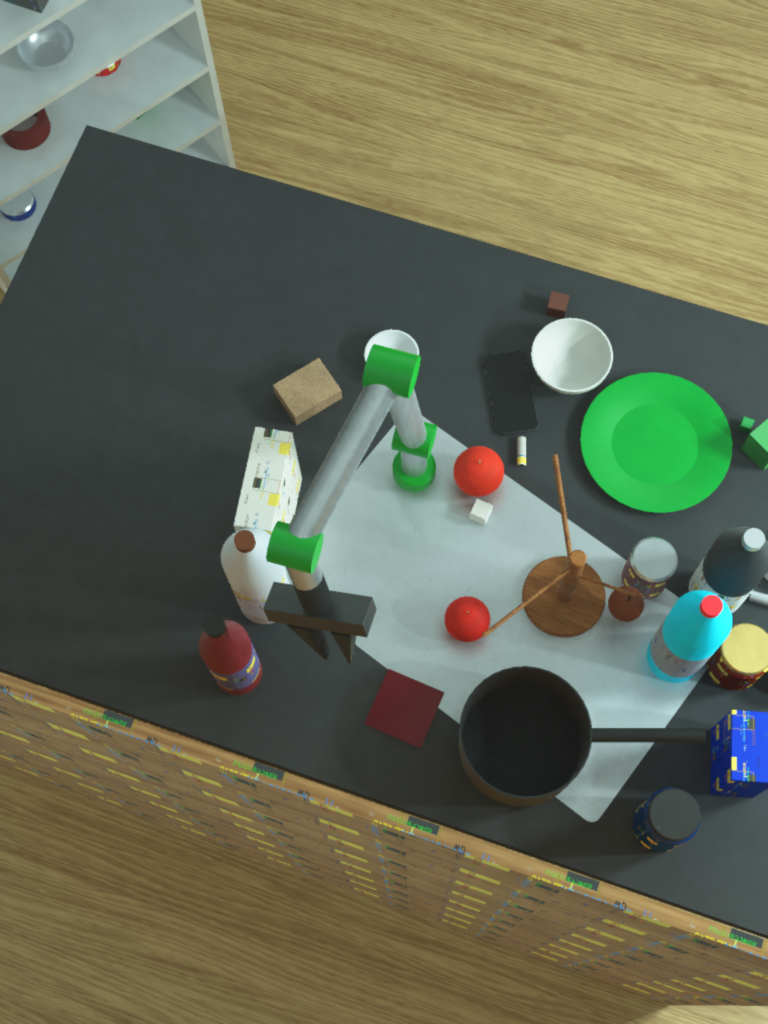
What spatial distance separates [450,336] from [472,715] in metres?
0.668

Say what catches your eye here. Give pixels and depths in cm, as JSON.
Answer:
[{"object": "pot", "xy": [536, 735], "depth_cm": 225.3}, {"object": "battery", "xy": [521, 451], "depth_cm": 240.0}]

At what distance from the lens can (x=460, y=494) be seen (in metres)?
2.392

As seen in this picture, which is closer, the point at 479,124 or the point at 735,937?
the point at 735,937

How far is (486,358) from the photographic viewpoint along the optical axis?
246.4 cm

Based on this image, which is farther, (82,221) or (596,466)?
(82,221)

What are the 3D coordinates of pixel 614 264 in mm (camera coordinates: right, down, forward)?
(571, -613, 3535)

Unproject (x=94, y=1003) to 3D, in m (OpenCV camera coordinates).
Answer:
(-0.607, 1.030, 2.992)

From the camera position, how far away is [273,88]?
146.53 inches

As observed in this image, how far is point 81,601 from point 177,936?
3.359 feet

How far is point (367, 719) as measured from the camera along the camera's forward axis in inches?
89.29

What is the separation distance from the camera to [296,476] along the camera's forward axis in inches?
91.96

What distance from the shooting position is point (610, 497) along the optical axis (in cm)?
238.5

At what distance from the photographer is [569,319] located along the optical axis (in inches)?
95.74

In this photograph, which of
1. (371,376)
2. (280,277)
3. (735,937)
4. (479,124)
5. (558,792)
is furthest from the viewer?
(479,124)

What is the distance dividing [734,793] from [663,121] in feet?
6.781

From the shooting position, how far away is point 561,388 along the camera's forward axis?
2437mm

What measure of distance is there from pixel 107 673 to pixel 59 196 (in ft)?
2.937
